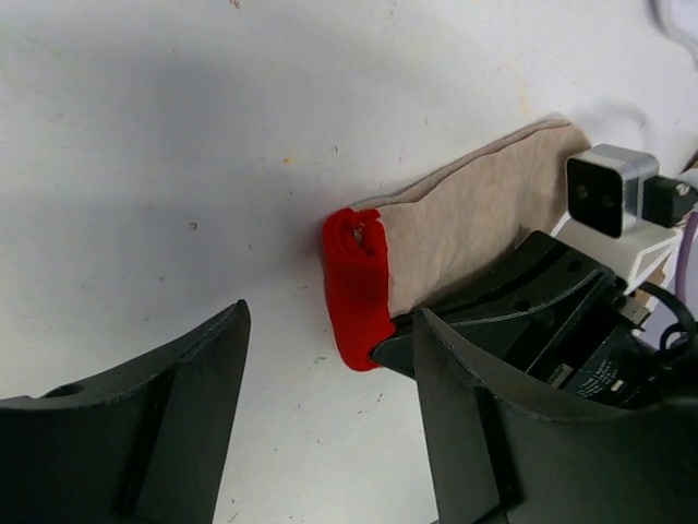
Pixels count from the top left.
What's the 3D distance pixel column 376, row 338 to pixel column 149, row 62? Answer: Around 5.8in, point to point.
What's the 3D distance pixel column 214, row 349 to pixel column 676, row 149? Answer: Around 16.9in, point to point.
What's the 3D distance pixel column 528, row 131 to pixel column 148, row 371? Answer: Around 9.3in, point to point.
Give me the depth of pixel column 214, row 349. Answer: Somewhere near 4.3in.
What distance is pixel column 148, row 371 from the camera at? Answer: 3.4in from the camera.
Pixel column 528, row 131 or pixel column 376, row 338, which one's closer? Answer: Pixel column 376, row 338 is closer.
